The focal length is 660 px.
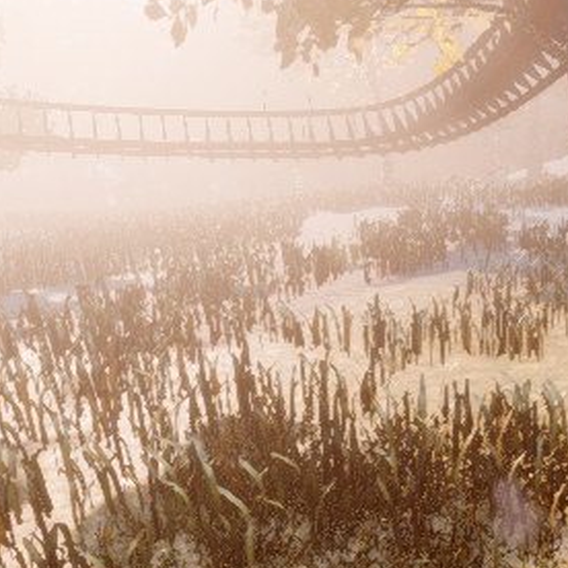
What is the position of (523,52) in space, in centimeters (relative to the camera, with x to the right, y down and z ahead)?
(588, -552, 1577)

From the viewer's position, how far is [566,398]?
1045 cm

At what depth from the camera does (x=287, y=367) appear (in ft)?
45.7

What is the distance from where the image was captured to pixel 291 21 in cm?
1366

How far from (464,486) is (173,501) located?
367 centimetres

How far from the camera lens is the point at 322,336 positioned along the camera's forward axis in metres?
15.9

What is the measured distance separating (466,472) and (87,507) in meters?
5.14

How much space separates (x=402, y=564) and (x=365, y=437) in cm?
338

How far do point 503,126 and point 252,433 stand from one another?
175ft

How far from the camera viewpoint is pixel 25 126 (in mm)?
40807

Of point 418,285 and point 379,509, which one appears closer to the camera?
point 379,509

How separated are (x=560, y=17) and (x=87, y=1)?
84461 millimetres

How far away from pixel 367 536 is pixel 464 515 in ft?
3.90

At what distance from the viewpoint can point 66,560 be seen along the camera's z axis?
24.9 ft

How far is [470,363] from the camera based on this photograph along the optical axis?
12.8m

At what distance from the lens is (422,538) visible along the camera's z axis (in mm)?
7437

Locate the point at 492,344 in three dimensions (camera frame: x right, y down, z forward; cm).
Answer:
(434, 126, 1290)

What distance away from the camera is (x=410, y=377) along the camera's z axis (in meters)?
12.5

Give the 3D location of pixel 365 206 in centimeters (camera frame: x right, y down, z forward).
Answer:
(582, -494, 4457)
